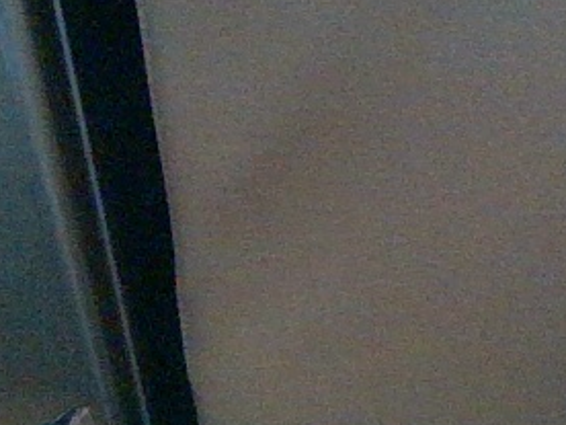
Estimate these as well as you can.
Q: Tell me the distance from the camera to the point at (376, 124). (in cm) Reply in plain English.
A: Estimated at 30.2 cm.
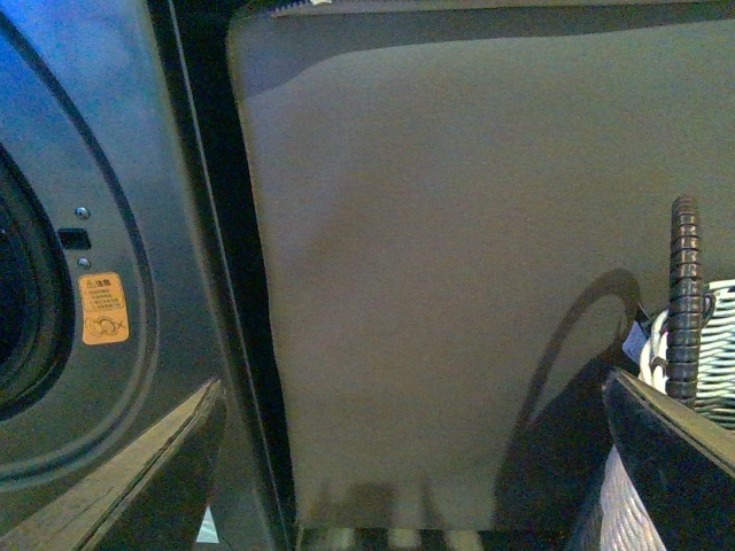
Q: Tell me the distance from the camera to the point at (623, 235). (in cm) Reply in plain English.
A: Estimated at 30.1 cm.
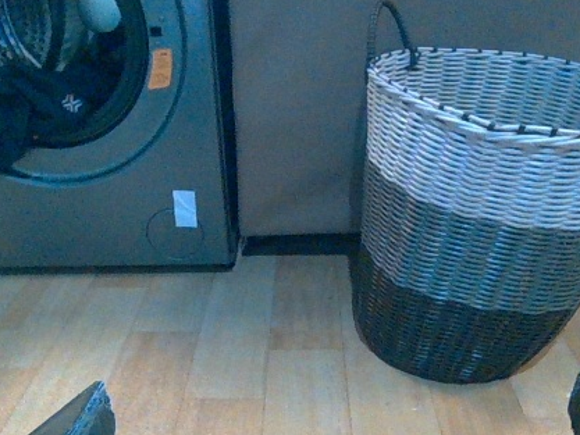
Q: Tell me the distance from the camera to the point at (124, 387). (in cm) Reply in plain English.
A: Estimated at 86.0 cm.
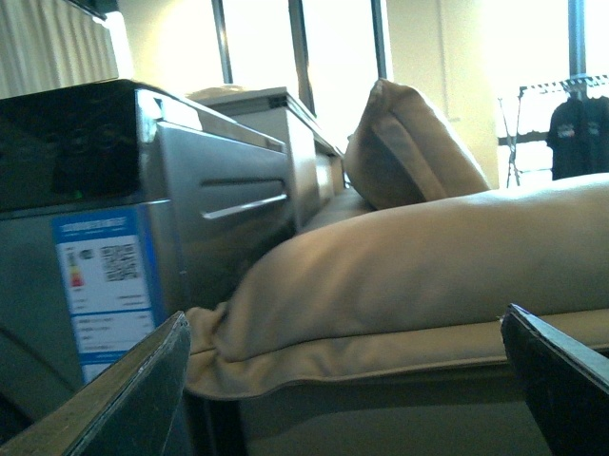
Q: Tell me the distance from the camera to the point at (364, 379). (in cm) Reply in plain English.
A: Estimated at 26.0 cm.
